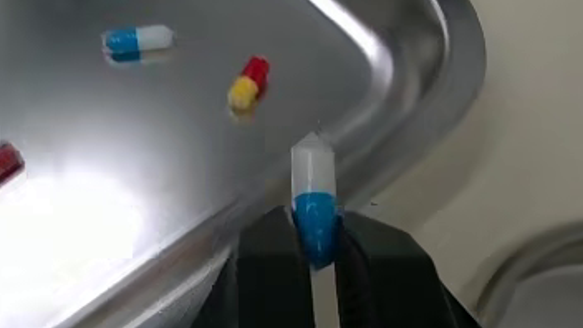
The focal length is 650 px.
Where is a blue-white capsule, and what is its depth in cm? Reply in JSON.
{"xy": [123, 45], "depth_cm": 22.3}
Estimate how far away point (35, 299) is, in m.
0.186
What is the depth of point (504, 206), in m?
0.201
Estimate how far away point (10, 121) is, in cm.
21.3
